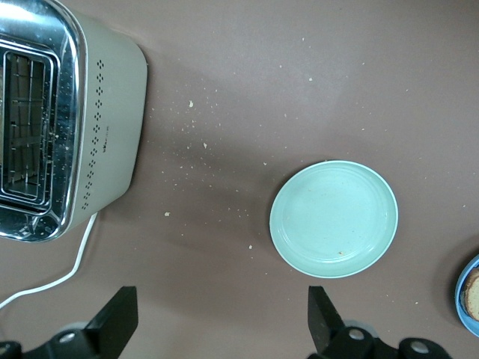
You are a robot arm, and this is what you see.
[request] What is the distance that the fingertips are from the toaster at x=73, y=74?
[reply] 23.7 centimetres
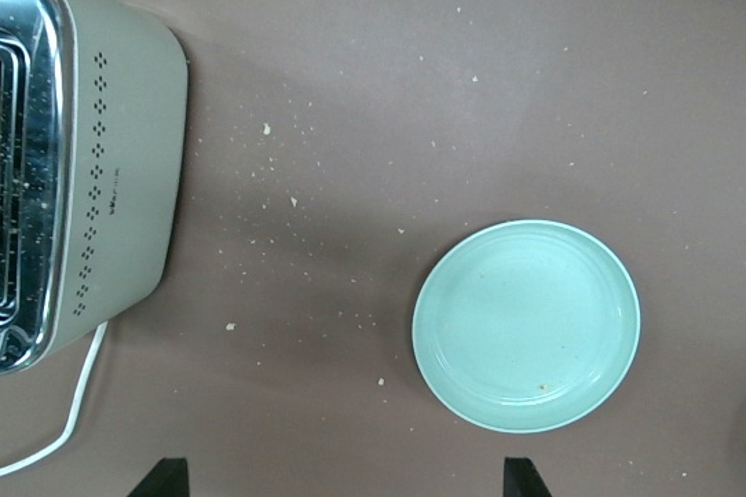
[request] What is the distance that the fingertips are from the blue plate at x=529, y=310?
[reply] 34.9 centimetres
